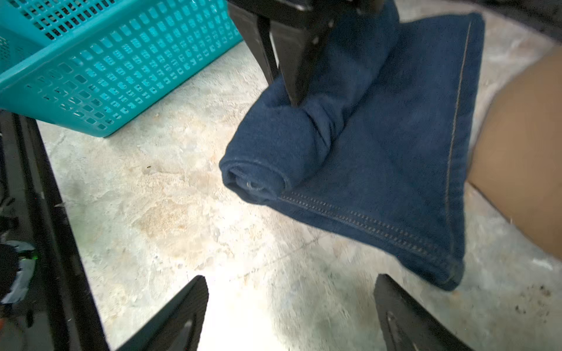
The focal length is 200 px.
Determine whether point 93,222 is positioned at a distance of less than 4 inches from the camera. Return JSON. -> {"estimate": false}
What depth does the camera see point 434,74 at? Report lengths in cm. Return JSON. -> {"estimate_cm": 21.0}
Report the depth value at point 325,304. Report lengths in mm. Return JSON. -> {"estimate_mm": 157}
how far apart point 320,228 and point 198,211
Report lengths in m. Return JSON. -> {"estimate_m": 0.124}
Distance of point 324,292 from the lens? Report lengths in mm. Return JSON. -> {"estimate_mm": 160}
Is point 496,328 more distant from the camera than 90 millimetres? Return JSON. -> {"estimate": true}
